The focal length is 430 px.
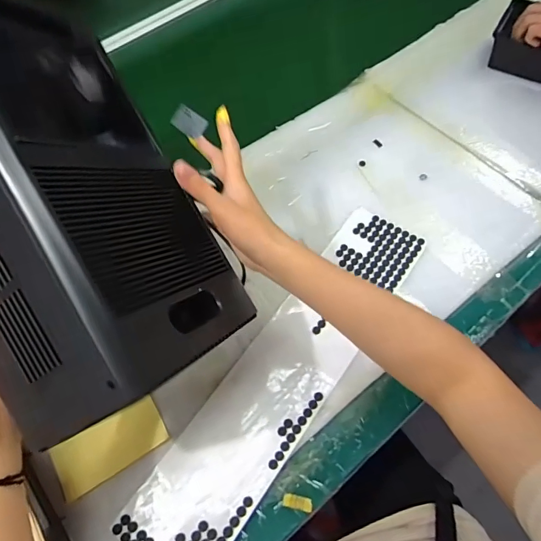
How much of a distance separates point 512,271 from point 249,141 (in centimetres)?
41.3

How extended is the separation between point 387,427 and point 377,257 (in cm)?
21.5

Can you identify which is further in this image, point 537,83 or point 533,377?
point 533,377

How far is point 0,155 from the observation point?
279 mm

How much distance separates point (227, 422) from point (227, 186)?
26.3 centimetres

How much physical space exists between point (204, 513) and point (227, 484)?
0.113 feet

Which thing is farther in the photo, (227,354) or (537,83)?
(537,83)

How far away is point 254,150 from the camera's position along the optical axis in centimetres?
65.7

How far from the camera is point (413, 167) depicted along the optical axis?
0.65 meters

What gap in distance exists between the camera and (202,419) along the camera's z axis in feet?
1.59

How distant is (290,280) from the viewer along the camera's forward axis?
40.9cm

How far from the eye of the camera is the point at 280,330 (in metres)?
0.53

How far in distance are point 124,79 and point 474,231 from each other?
1.783 ft

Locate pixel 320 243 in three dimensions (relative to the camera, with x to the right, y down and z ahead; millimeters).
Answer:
(68, -37, 587)

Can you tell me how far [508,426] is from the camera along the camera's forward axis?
0.33 metres

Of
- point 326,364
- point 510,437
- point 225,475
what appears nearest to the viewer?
point 510,437

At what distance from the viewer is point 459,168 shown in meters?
0.65

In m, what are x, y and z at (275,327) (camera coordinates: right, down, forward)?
(0.006, 0.072, 0.532)

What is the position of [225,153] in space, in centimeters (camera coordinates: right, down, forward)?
(-4.4, -11.6, 42.4)

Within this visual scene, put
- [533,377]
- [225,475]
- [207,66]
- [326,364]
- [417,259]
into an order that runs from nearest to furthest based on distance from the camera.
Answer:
[225,475]
[326,364]
[417,259]
[207,66]
[533,377]

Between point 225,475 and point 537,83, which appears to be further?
point 537,83

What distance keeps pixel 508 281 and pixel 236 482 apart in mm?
415

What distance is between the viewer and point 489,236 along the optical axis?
0.58 m
